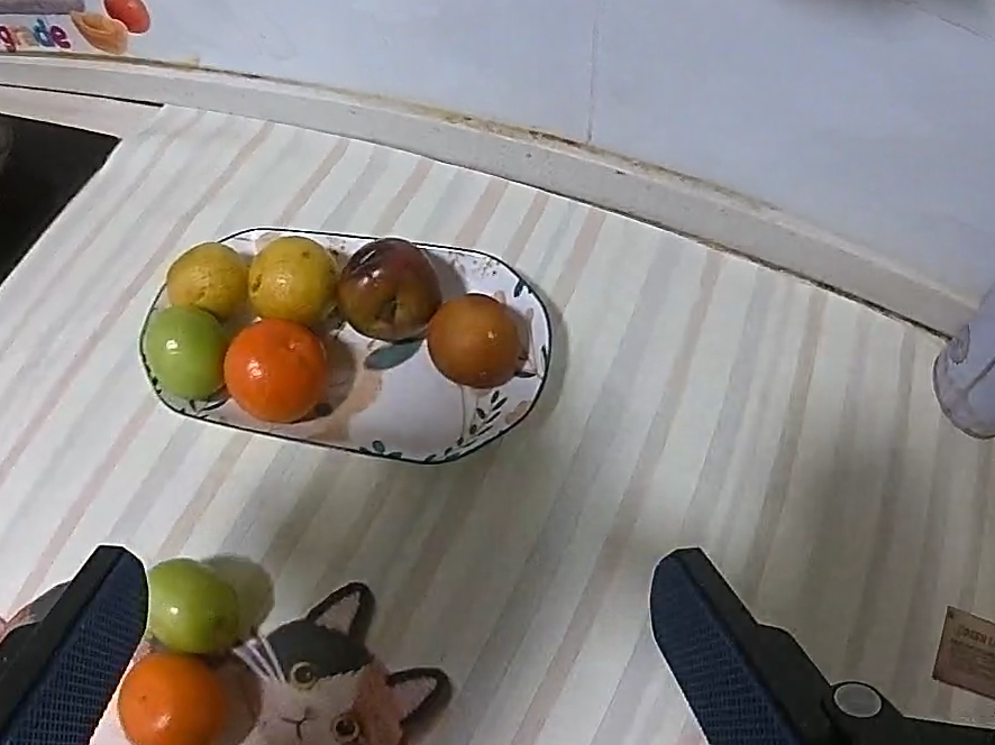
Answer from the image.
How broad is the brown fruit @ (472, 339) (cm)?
about 5.4 cm
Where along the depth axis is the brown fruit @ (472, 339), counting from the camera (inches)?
about 15.7 in
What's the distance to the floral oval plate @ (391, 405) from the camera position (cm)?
about 43.6 cm
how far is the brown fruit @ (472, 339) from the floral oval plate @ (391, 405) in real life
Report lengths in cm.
about 7.2 cm
